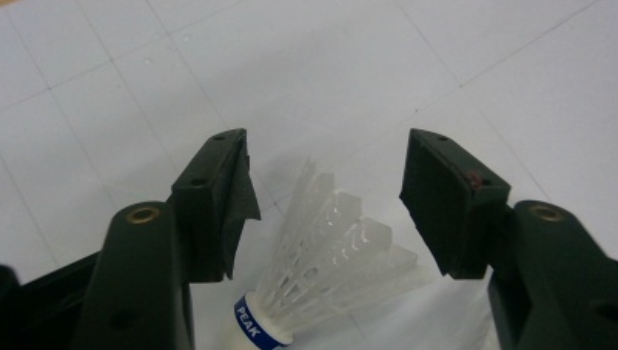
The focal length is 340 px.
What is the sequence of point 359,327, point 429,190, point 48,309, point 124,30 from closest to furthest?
point 48,309 < point 429,190 < point 359,327 < point 124,30

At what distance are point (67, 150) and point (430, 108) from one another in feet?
0.589

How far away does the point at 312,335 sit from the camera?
146mm

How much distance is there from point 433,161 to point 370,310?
0.283 ft

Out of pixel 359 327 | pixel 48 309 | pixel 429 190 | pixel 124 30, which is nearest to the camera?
pixel 48 309

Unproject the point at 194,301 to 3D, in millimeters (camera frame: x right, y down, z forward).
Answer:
(-49, 54, 143)

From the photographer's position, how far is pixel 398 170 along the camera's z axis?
168 mm

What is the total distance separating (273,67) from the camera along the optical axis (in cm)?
17.4

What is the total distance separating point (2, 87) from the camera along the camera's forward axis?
15.6 cm

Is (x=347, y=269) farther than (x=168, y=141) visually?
No

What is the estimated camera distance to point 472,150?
17.6 centimetres

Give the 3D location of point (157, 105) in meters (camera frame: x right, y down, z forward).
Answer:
(-0.073, -0.034, 0.162)

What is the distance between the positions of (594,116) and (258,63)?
193mm

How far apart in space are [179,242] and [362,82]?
134 mm

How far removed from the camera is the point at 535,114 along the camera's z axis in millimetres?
187

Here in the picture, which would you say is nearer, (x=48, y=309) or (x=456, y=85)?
(x=48, y=309)

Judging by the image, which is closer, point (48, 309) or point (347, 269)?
point (48, 309)

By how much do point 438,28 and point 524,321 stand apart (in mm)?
174

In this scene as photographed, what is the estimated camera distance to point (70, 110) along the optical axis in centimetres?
15.7

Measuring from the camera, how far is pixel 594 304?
5.4 cm

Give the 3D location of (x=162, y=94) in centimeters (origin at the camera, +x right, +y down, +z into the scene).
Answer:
(-7.2, -3.9, 16.4)

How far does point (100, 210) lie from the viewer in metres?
0.148

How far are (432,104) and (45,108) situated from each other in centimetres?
19.1
